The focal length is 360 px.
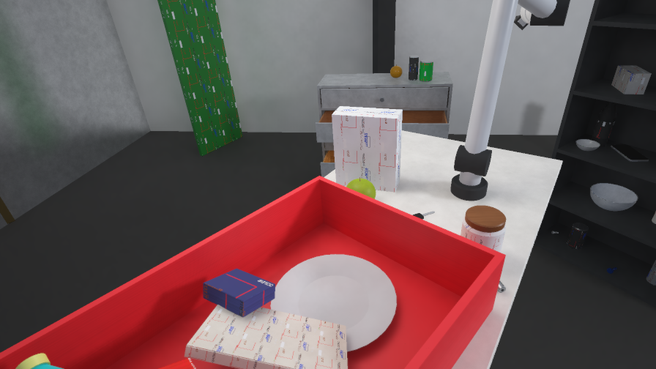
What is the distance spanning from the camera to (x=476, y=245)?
22.39 inches

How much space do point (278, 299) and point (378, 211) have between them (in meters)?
0.242

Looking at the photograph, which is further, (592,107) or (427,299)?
(592,107)

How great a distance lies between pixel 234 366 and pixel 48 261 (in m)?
2.151

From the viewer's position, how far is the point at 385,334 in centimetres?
57.7

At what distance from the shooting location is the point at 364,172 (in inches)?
37.14

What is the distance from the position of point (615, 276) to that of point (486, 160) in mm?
1324

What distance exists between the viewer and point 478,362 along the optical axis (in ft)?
1.743

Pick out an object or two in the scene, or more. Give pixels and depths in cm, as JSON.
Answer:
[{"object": "plate", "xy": [340, 296], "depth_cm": 64.5}, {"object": "book", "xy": [269, 341], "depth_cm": 48.2}, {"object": "box", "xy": [239, 291], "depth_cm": 54.5}]

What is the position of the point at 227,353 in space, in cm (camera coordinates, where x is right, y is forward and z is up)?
(-12.1, 43.7, -20.4)

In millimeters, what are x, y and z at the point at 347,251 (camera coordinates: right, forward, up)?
(40, 752, -139)

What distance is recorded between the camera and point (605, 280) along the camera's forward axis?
1.635 metres

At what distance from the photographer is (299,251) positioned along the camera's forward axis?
0.762 metres

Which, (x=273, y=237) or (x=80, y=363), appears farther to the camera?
(x=273, y=237)

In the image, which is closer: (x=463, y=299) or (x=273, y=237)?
(x=463, y=299)

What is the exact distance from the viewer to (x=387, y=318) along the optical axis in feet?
1.917

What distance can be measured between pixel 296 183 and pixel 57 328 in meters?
2.107

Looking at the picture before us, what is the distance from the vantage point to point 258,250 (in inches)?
28.18
